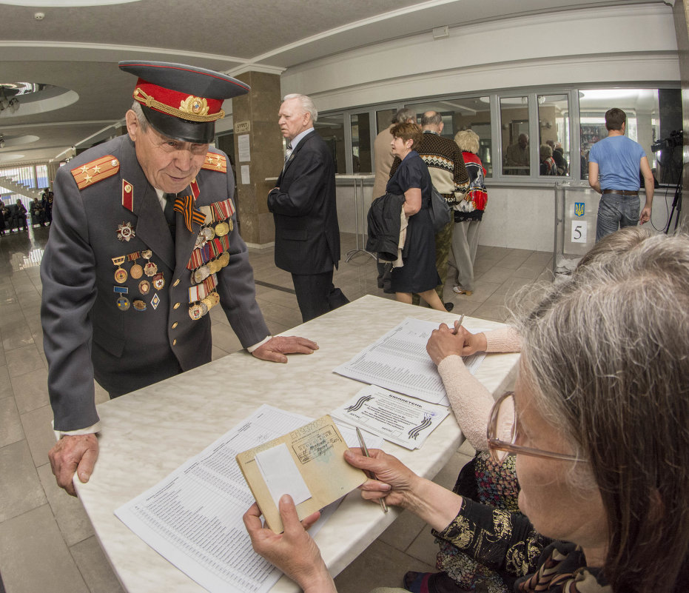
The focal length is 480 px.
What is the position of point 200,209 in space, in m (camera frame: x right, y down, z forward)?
(-0.45, -0.27, 1.49)

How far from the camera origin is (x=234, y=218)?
162cm

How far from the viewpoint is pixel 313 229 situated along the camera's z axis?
3.31 m

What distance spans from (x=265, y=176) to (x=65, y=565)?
22.3 ft

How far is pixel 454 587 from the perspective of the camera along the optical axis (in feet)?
4.93

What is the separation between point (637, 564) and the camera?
56cm

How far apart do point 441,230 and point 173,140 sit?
311 centimetres

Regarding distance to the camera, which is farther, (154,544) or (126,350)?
(126,350)

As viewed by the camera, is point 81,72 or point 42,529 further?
point 81,72

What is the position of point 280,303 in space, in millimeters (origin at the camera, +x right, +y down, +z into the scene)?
(-690, 71, 5141)

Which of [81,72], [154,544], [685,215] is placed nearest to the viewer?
[154,544]

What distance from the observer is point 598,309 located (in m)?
0.55

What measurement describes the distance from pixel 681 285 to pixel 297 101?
3079 mm

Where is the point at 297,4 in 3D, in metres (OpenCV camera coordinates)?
(-0.52, -3.20, 5.27)

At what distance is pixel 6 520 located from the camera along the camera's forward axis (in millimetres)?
2148

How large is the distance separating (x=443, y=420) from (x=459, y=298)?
147 inches

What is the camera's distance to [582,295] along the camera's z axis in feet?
1.88

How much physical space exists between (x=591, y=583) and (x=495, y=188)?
22.7 ft

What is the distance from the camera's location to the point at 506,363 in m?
1.47

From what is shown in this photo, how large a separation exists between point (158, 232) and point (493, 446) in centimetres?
111

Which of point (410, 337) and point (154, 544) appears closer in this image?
point (154, 544)

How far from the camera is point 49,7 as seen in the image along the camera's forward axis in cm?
486

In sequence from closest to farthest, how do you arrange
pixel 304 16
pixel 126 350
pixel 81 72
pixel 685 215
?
pixel 126 350 < pixel 685 215 < pixel 304 16 < pixel 81 72
